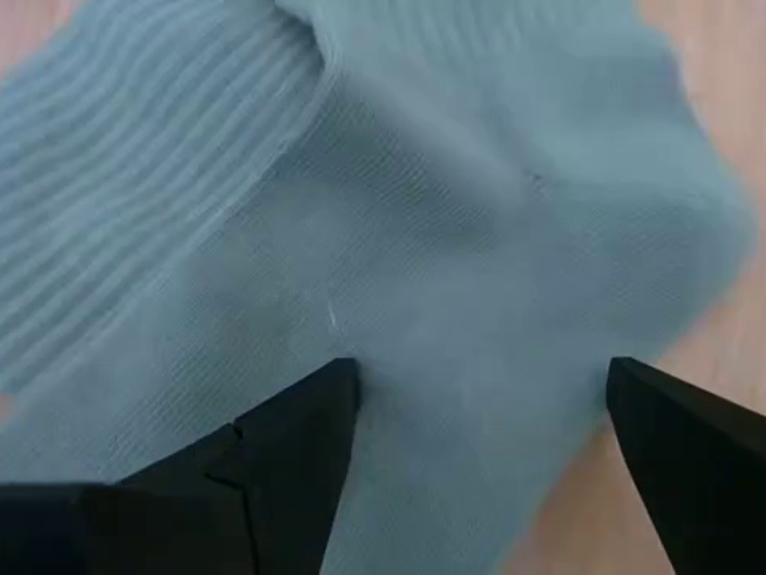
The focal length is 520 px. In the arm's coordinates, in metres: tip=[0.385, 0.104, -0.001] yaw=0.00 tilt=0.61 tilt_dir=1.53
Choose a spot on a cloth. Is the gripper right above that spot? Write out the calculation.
Cloth: pixel (262, 186)
Going straight down, the gripper lands at: (479, 378)
Error right in the picture ≈ -0.047 m
Error up in the picture ≈ 0.040 m
Picture right, in the arm's axes = (cos(yaw), sin(yaw)) = (cos(0.00), sin(0.00)) = (1.000, 0.000)
Picture up, in the arm's axes = (-sin(yaw), cos(yaw)) = (0.000, 1.000)
Move = error right · picture right + error up · picture up = -0.047 · (1.000, 0.000) + 0.040 · (0.000, 1.000) = (-0.047, 0.040) m
Goal = tip + move = (0.385, 0.104) + (-0.047, 0.040) = (0.338, 0.144) m
Distance to move = √((-0.047)² + 0.040²) = 0.062 m
Lined up (within 0.02 m)? 0.062 ≥ 0.02, so no
